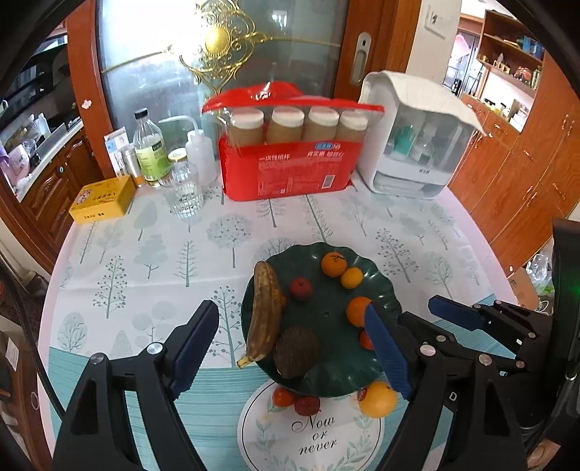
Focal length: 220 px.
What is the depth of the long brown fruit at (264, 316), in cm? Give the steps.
Physical span ≈ 3.6 cm
Opposite edges: (252, 314), (281, 320)
Span in pixels = √((281 - 252)² + (320 - 314)²) = 30 px
Depth = focal length · physical span / span in pixels = 220 · 3.6 / 30 = 26.4 cm
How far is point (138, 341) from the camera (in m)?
0.266
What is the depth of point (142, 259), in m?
0.351
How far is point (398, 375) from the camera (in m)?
0.070
